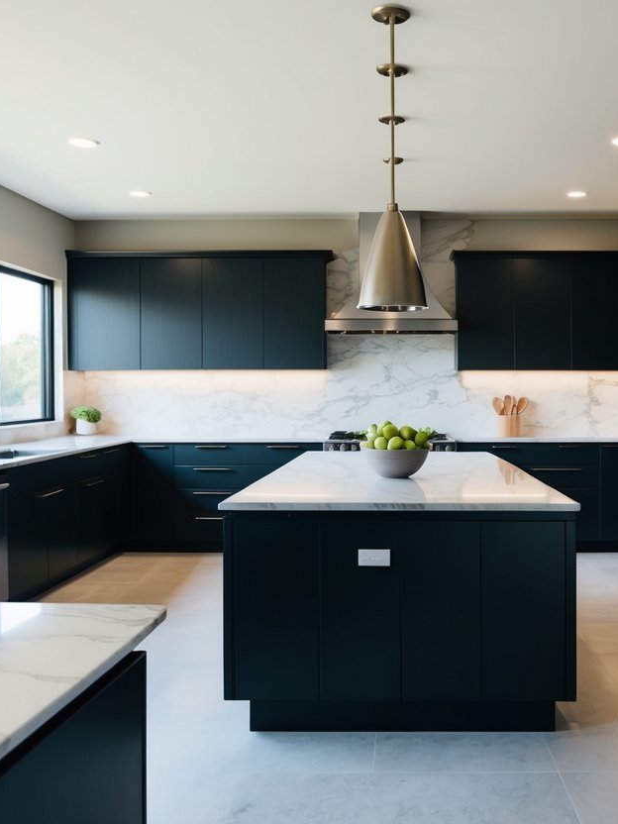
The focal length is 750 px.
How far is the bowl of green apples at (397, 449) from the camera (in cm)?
315.0
